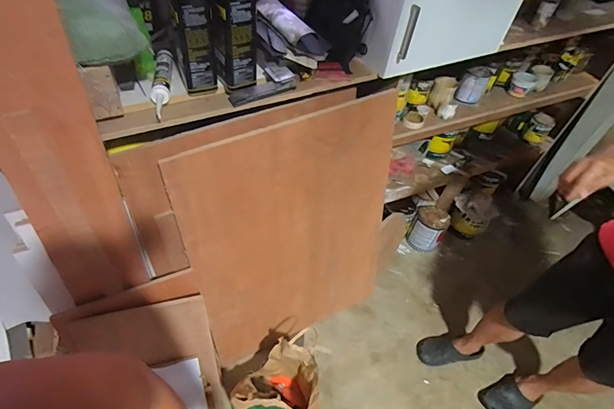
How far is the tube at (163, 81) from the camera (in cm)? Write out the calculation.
Endpoints: (166, 49), (157, 119)
Real size ~ 19.1 cm
Size in pixels = sqrt((166 - 157)**2 + (119 - 49)**2) = 71 px
Focal length ~ 350 px
Distance = focal length * real size / size in pixels = 350 * 19.1 / 71 = 94.2 cm
